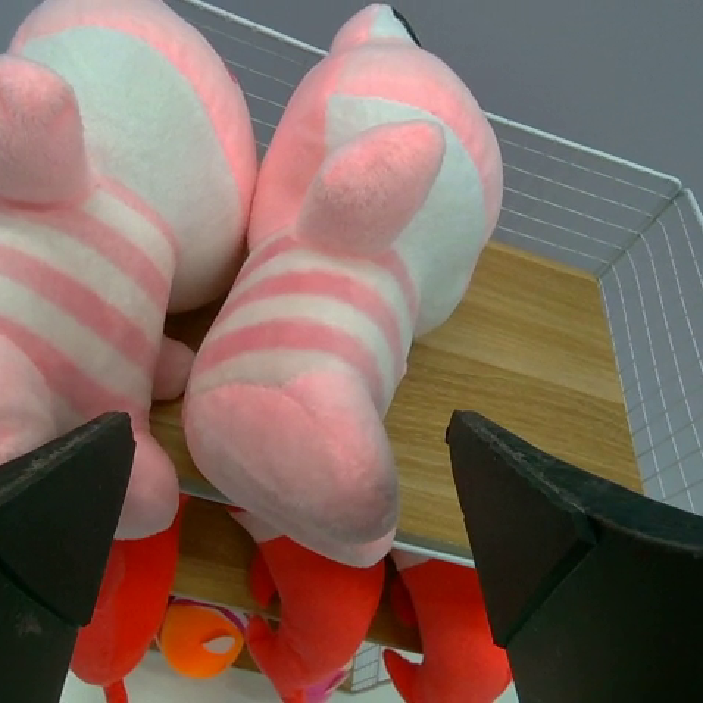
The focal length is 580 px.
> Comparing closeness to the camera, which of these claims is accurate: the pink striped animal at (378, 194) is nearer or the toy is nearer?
The pink striped animal is nearer.
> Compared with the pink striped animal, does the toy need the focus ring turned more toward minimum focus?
No.
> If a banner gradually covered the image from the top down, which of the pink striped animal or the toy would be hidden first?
The pink striped animal.
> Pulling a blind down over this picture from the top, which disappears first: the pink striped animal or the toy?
The pink striped animal.
